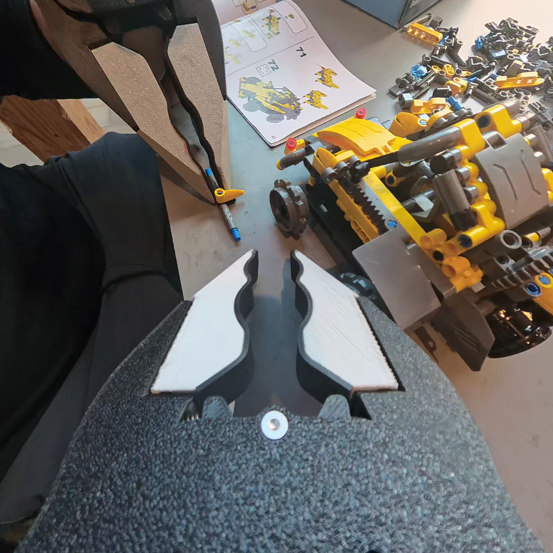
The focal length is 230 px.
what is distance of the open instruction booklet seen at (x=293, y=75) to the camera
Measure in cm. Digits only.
24.1
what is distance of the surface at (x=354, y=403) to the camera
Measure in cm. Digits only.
6.3
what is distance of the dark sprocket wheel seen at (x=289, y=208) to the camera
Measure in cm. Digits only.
14.8
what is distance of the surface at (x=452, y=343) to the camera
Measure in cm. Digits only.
12.6
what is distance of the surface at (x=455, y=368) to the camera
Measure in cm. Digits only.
14.7
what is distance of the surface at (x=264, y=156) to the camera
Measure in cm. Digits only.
20.7
